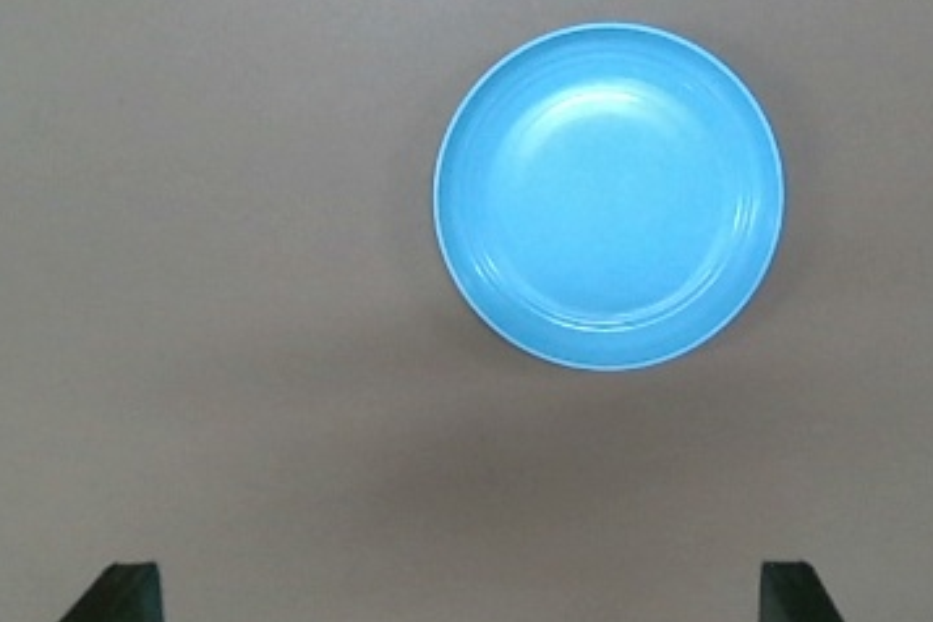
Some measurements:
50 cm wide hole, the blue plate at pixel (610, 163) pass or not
yes

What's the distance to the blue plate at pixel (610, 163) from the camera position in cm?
roughly 58.6 cm

